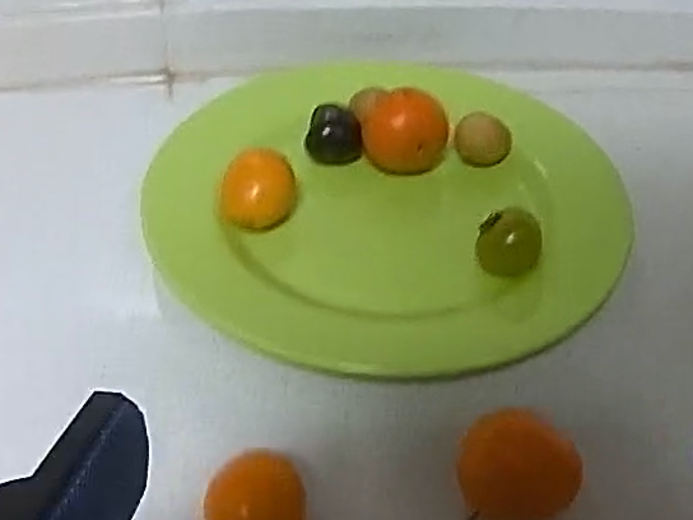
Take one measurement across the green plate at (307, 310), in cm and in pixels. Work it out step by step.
True size ~ 21.6 cm
Edge pixels: (140, 220), (635, 220)
Size in the image = 635 - 140 = 495 px
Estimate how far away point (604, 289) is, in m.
0.306
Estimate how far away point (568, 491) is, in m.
0.227
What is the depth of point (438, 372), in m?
0.270
